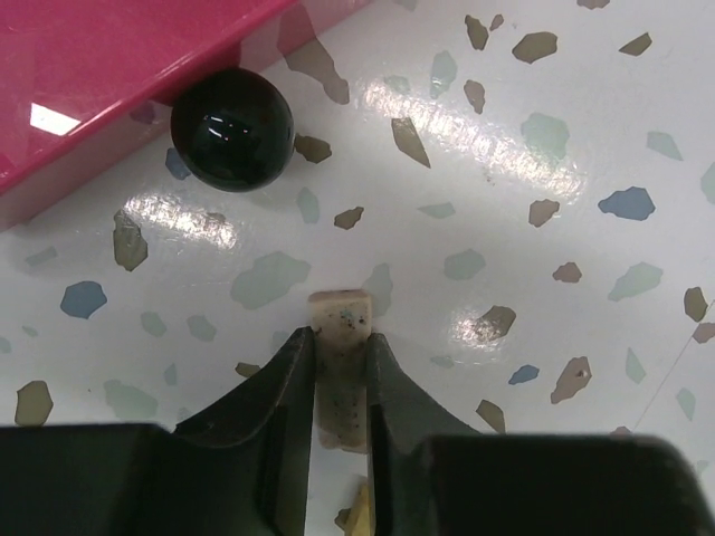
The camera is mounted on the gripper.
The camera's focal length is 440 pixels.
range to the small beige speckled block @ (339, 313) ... 14.1cm
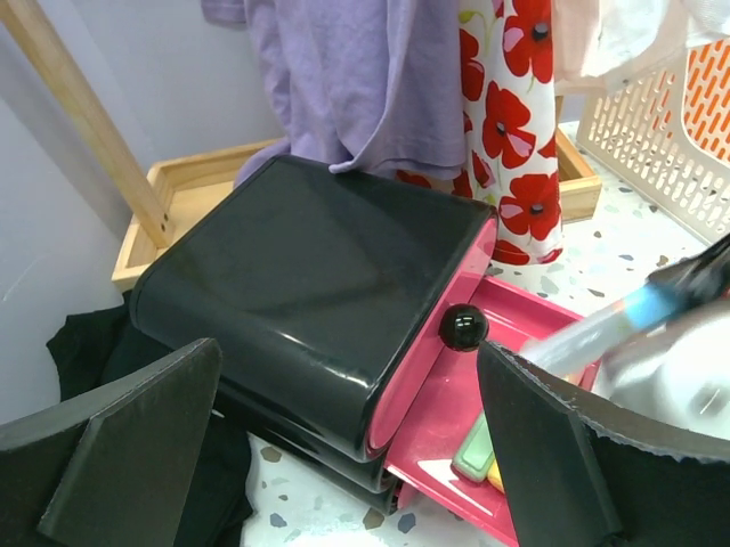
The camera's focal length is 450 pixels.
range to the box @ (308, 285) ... 27.4cm
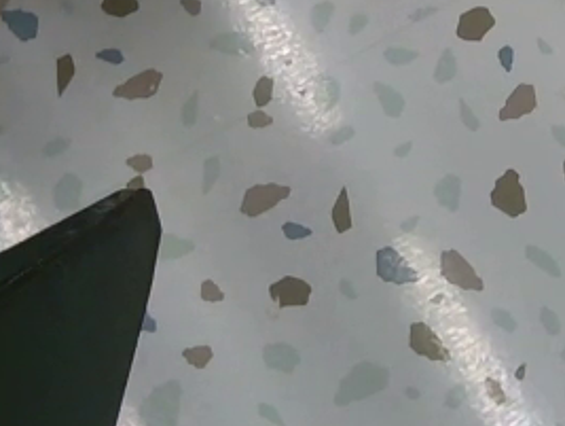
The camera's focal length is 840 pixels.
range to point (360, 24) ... 35.9cm
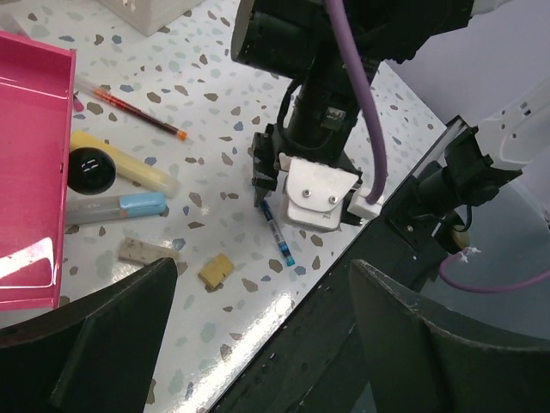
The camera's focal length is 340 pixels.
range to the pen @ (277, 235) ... 40.5cm
